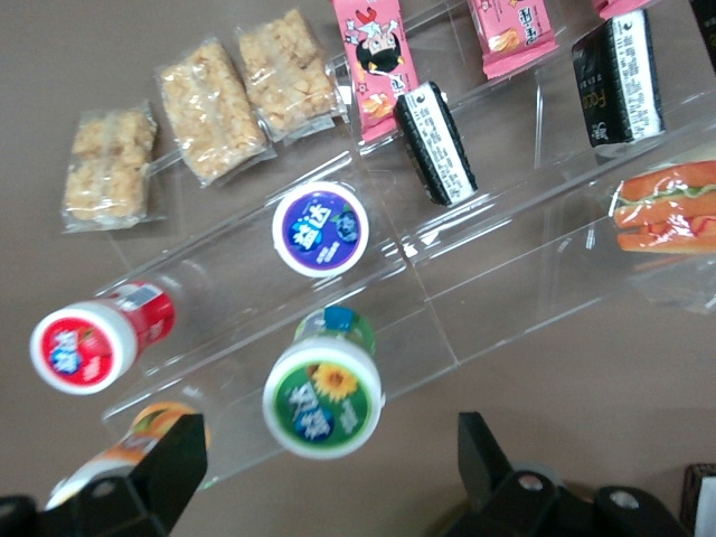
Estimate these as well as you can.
**How far and in which direction is the green gum from the gripper's fingertips? Give it as x, y, z in mm using camera axes x right, y down, z forward.**
-8, 2, 40

